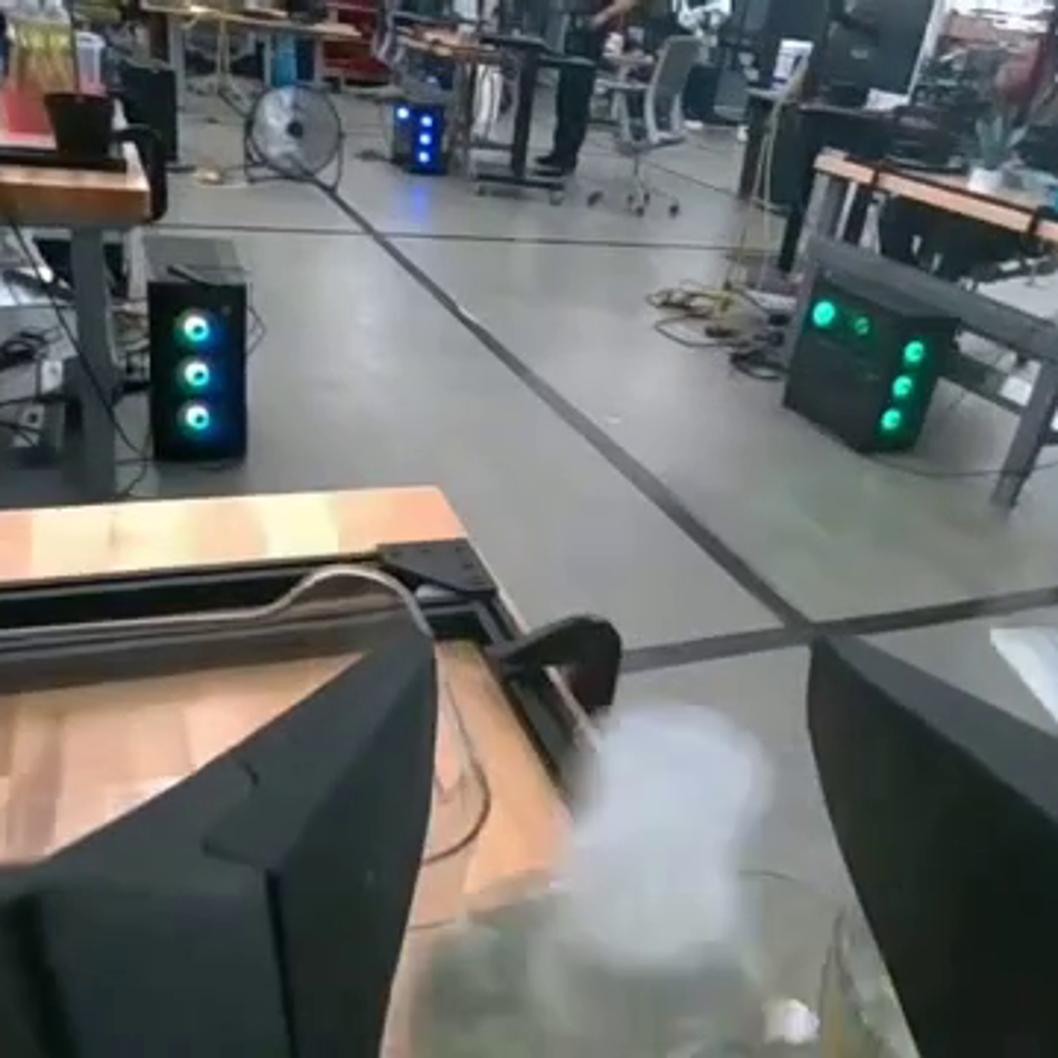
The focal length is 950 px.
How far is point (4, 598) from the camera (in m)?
0.512
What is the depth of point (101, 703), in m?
0.474
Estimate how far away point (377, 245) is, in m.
4.914
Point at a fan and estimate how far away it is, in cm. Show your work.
Location: (295, 127)
Opposite edges: (247, 130), (343, 138)
Span in the image = √((343 - 247)² + (138 - 130)²) = 96 px
Real span ≈ 59.1 cm
Distance from the camera = focal length · real span / span in the image = 950 · 59.1 / 96 = 584.8 cm
